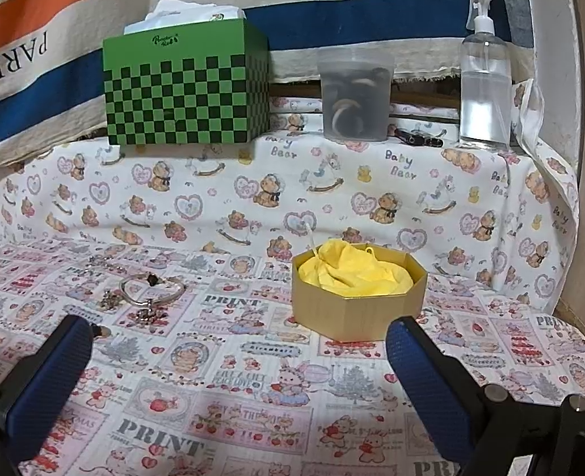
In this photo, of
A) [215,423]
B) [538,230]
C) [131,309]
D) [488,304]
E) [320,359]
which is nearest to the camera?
[215,423]

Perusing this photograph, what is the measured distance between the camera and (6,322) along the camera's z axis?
0.234 metres

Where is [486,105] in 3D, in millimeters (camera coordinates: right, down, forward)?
(248, -156, 362)

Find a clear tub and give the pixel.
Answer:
[353, 100]

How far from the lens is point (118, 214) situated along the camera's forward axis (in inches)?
16.08

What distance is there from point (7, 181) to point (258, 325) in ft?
1.569

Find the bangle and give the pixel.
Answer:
(152,288)

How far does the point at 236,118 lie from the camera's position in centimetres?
33.3

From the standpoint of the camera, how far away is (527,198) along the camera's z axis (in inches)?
13.45

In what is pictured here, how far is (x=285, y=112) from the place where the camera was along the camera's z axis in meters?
0.453

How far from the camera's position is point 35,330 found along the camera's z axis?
23.1 centimetres

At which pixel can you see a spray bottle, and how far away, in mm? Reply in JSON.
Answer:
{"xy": [484, 77], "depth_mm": 347}

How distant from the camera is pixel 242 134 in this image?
340mm

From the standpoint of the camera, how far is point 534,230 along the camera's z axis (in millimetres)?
357

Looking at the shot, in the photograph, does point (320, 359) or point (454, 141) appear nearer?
point (320, 359)

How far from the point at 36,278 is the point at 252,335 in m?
0.261

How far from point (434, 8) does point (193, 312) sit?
450 millimetres

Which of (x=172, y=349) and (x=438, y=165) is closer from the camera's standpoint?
(x=172, y=349)

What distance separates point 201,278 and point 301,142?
180 mm

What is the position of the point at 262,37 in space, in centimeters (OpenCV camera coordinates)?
(-3.0, -24.7, 37.9)

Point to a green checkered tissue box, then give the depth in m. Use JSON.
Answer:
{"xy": [185, 94], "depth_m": 0.327}
